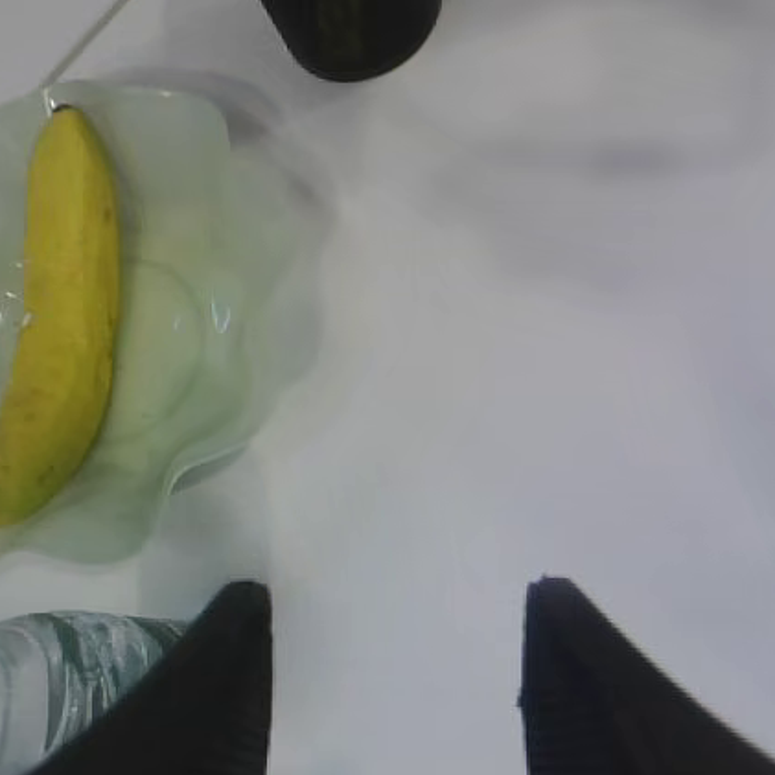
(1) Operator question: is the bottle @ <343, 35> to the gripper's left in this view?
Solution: Yes
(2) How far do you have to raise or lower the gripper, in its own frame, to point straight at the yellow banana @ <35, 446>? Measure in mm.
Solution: 75 millimeters down
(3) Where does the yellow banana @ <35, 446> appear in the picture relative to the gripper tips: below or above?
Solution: Above
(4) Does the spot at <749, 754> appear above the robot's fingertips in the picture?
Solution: No
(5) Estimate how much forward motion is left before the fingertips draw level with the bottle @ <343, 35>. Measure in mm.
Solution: 334 millimeters
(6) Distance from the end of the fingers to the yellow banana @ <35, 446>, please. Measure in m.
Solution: 0.287 meters
